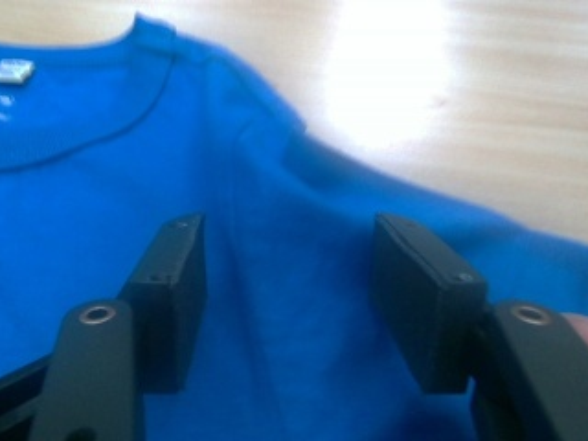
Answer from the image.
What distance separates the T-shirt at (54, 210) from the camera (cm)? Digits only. 12.5
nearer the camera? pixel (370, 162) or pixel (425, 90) pixel (370, 162)
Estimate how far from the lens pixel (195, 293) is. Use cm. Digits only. 8.4
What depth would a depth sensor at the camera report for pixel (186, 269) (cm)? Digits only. 7.7
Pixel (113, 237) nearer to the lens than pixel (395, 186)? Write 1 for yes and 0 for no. 1
